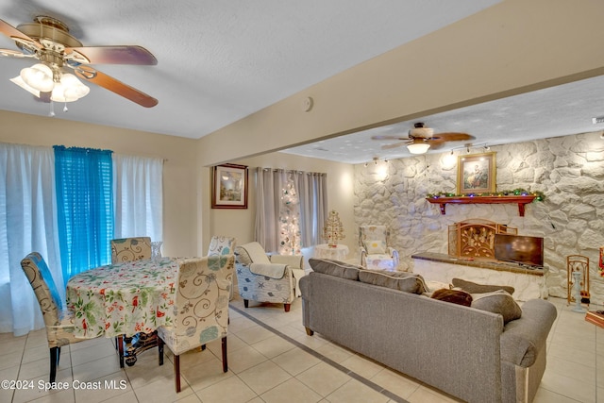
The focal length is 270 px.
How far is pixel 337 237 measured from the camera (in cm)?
525

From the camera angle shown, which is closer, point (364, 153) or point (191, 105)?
point (191, 105)

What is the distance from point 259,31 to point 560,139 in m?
4.67

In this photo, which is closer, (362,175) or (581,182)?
(581,182)

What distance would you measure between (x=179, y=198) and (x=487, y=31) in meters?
4.09

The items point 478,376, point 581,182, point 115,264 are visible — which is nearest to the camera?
point 478,376

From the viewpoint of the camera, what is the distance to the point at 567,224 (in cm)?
393

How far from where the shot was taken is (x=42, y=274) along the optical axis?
7.56ft

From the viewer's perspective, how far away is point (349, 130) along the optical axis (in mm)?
2088

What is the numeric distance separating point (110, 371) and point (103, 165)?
7.93 ft

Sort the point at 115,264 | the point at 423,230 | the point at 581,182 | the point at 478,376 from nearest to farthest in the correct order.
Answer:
the point at 478,376 → the point at 115,264 → the point at 581,182 → the point at 423,230

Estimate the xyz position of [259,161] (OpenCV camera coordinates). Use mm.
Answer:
(-763, -705, 4793)

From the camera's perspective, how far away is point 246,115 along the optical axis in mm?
3182

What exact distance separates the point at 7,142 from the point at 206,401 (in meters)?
3.41

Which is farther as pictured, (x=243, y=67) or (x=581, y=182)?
(x=581, y=182)

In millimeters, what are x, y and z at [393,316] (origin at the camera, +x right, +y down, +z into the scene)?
(743, 939, 2199)

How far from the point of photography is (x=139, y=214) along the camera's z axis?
12.3 feet

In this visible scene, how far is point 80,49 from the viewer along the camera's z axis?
1.52 meters

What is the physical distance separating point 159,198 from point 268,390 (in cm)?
300

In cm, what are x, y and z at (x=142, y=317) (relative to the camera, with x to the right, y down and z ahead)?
(-125, 91, 211)

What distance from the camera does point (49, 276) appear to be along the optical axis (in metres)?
2.47

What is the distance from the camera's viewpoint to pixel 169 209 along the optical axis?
409 cm

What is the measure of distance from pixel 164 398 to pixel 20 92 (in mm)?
2979
